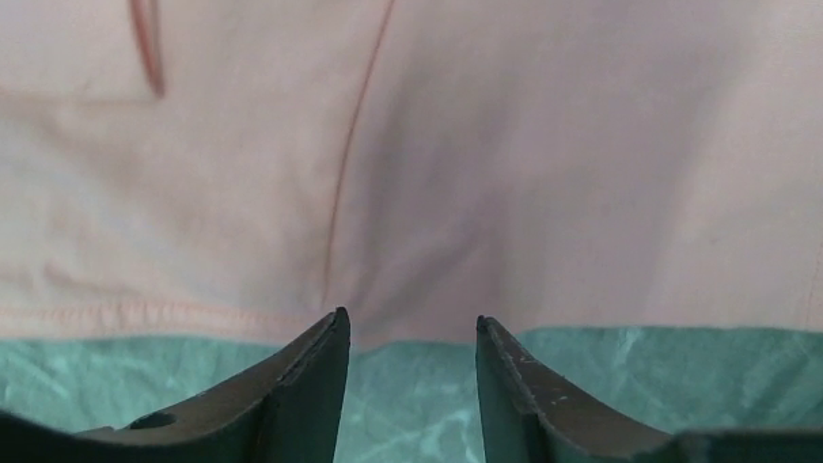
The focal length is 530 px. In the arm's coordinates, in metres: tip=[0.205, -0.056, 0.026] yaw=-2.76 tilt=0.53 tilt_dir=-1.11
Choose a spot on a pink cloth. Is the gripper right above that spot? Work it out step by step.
Pink cloth: pixel (424, 132)
Spot straight below the gripper: (418, 296)
Error right in the picture ~ 0.002 m
Error up in the picture ~ 0.051 m
Picture right, in the arm's axes = (cos(yaw), sin(yaw)) = (cos(-2.76), sin(-2.76)) = (-0.928, -0.372)
Picture up, in the arm's axes = (-sin(yaw), cos(yaw)) = (0.372, -0.928)
Move = error right * picture right + error up * picture up = 0.002 * (-0.928, -0.372) + 0.051 * (0.372, -0.928) = (0.017, -0.048) m
Goal = tip + move = (0.205, -0.056) + (0.017, -0.048) = (0.222, -0.104) m
Distance to move = sqrt(0.017**2 + (-0.048)**2) = 0.051 m
Lined up (within 0.02 m)? 0.051 >= 0.02, so no
